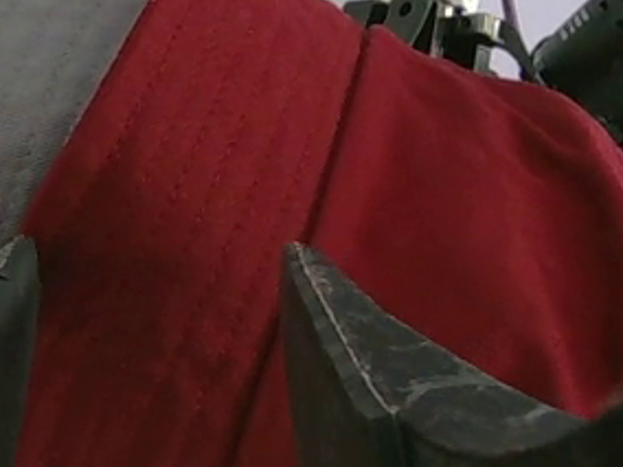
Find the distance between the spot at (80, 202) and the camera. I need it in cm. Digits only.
15.3
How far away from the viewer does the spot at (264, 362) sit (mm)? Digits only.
166
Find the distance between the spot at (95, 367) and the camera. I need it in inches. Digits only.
6.1
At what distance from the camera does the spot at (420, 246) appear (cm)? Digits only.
18.3
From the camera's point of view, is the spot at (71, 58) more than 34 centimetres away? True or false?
false
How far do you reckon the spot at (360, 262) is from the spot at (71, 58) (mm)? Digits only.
73
